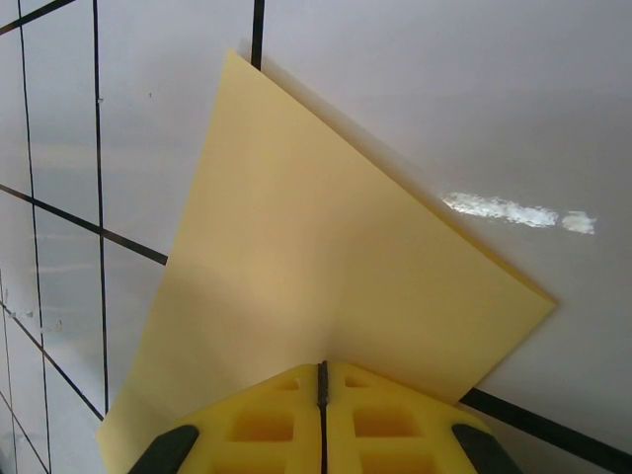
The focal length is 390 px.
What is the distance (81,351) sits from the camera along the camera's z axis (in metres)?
0.209

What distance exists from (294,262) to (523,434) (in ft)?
0.192

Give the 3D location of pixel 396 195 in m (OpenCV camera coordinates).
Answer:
(0.016, -0.009, 0.077)

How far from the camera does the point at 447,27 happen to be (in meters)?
0.069

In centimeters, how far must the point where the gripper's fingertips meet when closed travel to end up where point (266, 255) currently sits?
3.6

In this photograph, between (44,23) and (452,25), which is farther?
(44,23)

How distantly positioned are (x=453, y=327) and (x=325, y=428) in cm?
3.0

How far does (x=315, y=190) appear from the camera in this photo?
90 millimetres

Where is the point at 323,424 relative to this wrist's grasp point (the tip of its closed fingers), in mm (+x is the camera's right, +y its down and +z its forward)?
(-1, -4, -28)

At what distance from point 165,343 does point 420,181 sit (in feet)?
0.377

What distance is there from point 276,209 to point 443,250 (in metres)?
0.044

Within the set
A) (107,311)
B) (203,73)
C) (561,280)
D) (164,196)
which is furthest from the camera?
(107,311)

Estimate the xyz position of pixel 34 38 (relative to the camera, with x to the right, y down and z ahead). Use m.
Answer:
(-0.149, -0.107, 0.205)

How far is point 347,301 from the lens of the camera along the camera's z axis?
88 mm

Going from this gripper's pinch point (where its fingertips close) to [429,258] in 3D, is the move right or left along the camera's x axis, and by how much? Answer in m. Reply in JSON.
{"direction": "right", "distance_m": 0.020}

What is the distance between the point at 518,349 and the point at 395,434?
0.088 ft

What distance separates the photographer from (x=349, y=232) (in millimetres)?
85

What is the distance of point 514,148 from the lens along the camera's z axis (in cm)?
6.4

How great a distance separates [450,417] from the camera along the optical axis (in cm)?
6.4

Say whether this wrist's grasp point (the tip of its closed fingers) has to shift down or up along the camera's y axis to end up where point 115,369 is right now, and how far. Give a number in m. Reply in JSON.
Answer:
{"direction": "down", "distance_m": 0.026}

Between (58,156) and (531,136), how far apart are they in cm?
21.9

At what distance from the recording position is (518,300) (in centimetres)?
6.5

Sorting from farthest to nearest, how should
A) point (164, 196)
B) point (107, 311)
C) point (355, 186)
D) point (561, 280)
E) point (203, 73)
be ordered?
point (107, 311)
point (164, 196)
point (203, 73)
point (355, 186)
point (561, 280)

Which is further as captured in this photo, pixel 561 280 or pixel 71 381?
pixel 71 381

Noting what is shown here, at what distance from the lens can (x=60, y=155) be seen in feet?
0.648

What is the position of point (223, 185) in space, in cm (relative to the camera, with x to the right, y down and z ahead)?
(-2.6, -1.6, 11.2)

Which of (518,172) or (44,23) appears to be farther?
(44,23)
